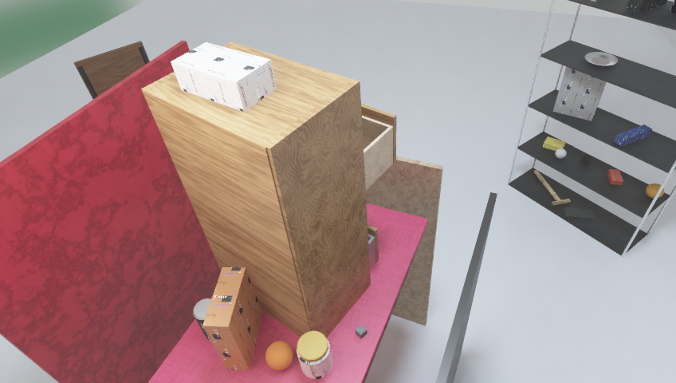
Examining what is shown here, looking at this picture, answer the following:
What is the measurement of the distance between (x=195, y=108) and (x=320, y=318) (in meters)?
0.611

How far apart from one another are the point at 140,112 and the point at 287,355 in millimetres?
837

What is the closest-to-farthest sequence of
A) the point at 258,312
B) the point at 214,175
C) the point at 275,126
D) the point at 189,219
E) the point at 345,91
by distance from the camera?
the point at 275,126 → the point at 345,91 → the point at 214,175 → the point at 258,312 → the point at 189,219

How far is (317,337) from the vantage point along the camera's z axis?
109.4cm

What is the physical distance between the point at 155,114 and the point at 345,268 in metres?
0.581

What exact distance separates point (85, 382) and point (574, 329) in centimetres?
202.2

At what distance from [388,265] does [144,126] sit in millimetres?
871

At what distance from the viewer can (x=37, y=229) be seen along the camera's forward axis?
44.04 inches

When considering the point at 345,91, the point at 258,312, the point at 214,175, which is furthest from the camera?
the point at 258,312

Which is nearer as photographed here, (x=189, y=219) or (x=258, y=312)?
(x=258, y=312)

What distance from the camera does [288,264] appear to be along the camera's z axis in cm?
95.6

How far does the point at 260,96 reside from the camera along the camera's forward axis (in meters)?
0.829

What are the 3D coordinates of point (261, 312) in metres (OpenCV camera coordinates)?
(-0.220, 0.348, 1.265)

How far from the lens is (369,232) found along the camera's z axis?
50.42 inches

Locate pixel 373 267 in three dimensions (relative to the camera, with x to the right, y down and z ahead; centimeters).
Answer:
(11.0, 23.7, 136.6)

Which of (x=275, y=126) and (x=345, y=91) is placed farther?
(x=345, y=91)

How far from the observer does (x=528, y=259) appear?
7.776ft

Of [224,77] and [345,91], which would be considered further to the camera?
[345,91]

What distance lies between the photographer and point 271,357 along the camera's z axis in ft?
3.661

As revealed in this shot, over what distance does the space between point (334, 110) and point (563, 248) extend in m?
2.063

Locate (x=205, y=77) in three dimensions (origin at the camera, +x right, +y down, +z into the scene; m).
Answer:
(-0.246, -0.210, 0.812)

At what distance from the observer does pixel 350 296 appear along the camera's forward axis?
1.229m

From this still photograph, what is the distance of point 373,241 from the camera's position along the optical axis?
127.9cm
